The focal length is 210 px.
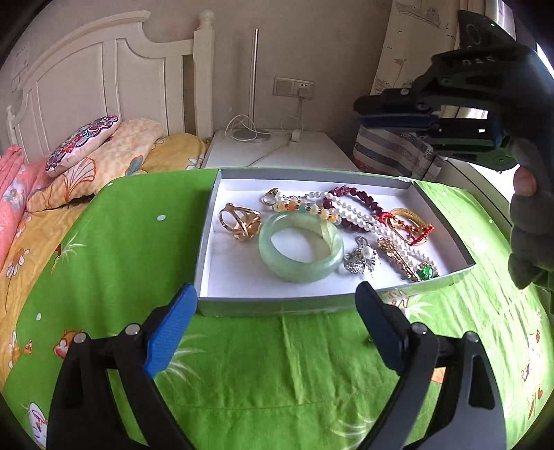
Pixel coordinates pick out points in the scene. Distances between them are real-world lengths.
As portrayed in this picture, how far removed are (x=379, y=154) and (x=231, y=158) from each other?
513 mm

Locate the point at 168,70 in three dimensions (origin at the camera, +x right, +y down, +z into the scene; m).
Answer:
(-0.432, -0.636, 0.597)

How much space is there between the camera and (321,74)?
738 mm

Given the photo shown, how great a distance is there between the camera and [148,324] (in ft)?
0.232

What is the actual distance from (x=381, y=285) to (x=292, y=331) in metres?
0.095

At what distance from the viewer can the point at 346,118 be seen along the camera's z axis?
0.891 m

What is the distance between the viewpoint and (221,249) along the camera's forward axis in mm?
192

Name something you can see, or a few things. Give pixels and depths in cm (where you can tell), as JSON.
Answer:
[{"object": "pearl necklace", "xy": [360, 218]}, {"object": "jade bangle", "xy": [300, 251]}, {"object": "green pendant", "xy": [425, 271], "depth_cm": 18.4}, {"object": "green cloth", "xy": [277, 374], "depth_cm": 12.0}, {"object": "tray", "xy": [263, 306], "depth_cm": 13.5}, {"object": "dark red bead bracelet", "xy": [367, 203]}]

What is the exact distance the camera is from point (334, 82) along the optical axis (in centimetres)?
76.3

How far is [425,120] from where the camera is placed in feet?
0.338

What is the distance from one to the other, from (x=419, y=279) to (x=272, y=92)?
2.915 ft

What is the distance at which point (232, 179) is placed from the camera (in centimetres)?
25.2

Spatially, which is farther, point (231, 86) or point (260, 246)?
point (231, 86)

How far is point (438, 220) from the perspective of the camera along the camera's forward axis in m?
0.229

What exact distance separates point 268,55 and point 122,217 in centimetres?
84.0

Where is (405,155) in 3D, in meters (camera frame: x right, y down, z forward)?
(0.466, -0.261, 0.634)

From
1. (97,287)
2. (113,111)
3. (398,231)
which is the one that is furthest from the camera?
(113,111)

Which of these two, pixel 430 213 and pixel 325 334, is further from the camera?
pixel 430 213
